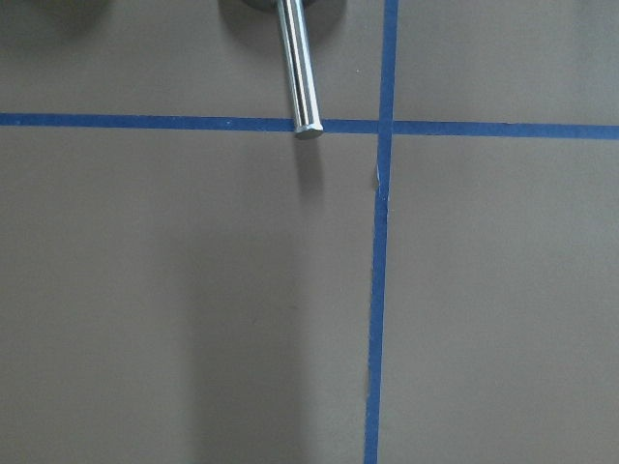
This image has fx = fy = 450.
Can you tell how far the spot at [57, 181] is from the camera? ~35.3 cm
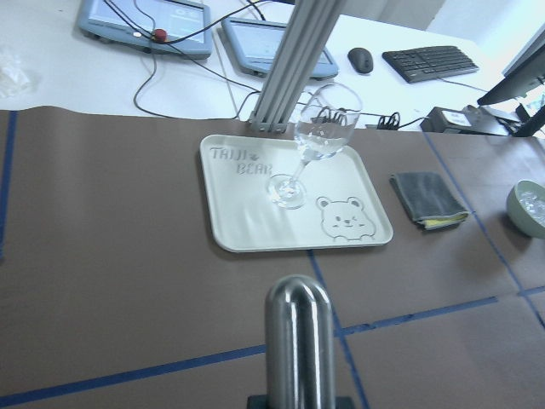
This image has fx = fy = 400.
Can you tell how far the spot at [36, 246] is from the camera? ~46.9 cm
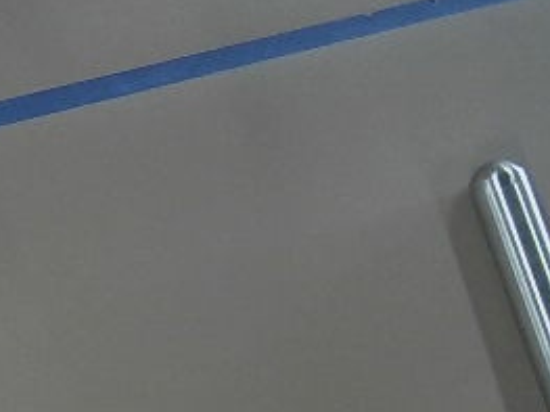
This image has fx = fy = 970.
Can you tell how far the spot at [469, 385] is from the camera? ~41.4 cm
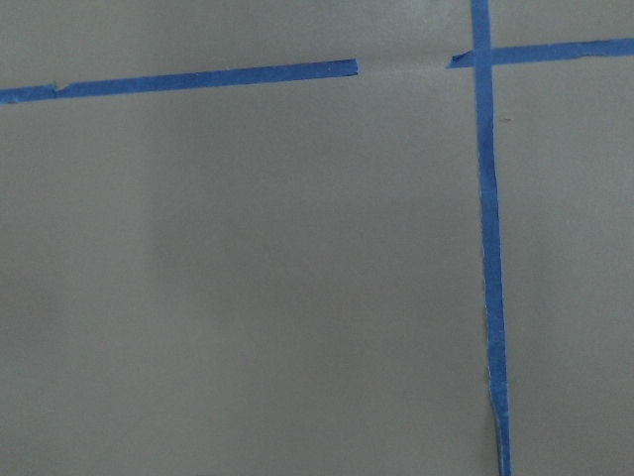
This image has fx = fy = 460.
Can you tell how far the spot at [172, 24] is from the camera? ~28.9 cm
